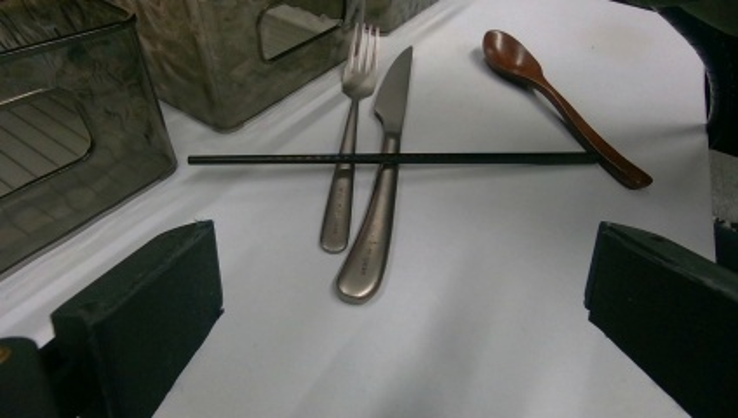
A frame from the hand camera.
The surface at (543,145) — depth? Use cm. approximately 24.8 centimetres
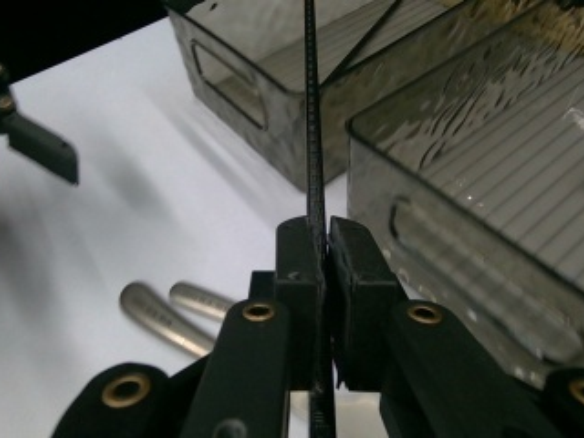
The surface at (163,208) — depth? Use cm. approximately 25.6 centimetres
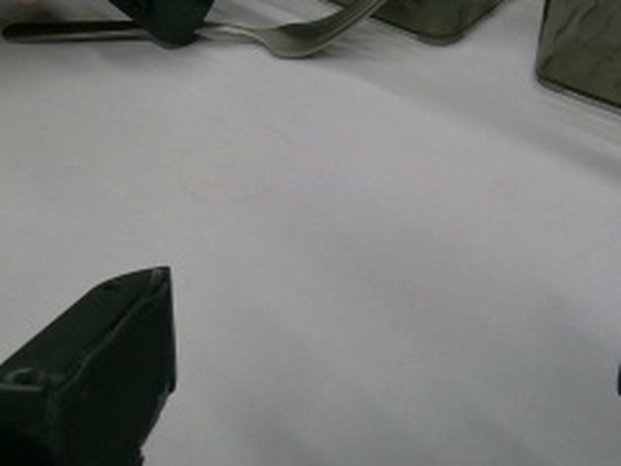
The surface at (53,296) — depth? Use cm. approximately 16.7 centimetres
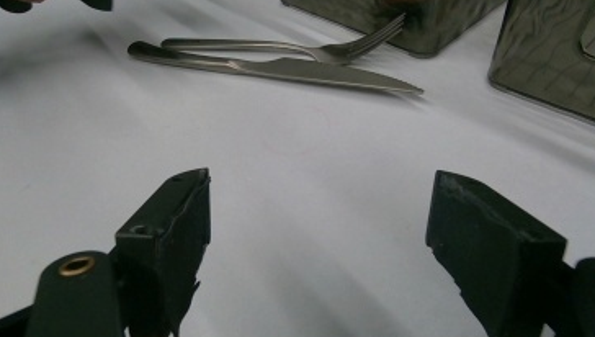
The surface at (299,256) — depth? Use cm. approximately 15.0 centimetres
